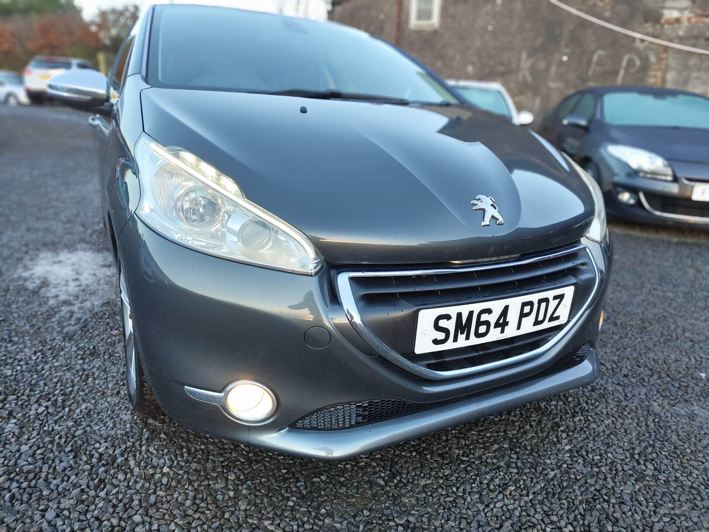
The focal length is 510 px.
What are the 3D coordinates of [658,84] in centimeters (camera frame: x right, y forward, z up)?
(557, 930, 333)

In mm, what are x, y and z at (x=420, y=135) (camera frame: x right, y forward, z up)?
(215, 1652, 425)

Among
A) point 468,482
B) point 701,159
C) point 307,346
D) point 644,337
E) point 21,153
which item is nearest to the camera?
point 307,346

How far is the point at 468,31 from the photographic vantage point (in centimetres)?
1101

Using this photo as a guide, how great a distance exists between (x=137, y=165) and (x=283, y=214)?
1.46 feet

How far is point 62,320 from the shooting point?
221 centimetres

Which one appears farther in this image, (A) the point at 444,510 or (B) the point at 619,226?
(B) the point at 619,226

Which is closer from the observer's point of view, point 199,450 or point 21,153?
point 199,450

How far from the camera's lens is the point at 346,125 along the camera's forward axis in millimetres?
1599

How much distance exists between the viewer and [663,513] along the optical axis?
1.32 meters

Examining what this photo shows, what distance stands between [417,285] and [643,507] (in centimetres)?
86

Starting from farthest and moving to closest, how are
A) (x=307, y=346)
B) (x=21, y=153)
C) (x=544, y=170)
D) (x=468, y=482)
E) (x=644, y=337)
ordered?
(x=21, y=153) > (x=644, y=337) > (x=544, y=170) > (x=468, y=482) > (x=307, y=346)

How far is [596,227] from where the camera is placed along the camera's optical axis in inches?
63.0

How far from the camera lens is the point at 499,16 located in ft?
34.4

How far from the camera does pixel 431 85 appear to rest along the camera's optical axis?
2508 mm

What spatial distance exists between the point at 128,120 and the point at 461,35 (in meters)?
11.1

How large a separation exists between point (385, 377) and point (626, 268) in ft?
8.75

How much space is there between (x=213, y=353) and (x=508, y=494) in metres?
0.87

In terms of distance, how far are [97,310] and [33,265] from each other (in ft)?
2.99

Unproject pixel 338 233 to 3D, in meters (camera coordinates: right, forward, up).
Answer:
(-0.04, 1.17, 0.07)

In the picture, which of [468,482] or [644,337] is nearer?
[468,482]

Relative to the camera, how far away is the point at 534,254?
139 centimetres

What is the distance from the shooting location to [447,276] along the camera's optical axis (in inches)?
49.4
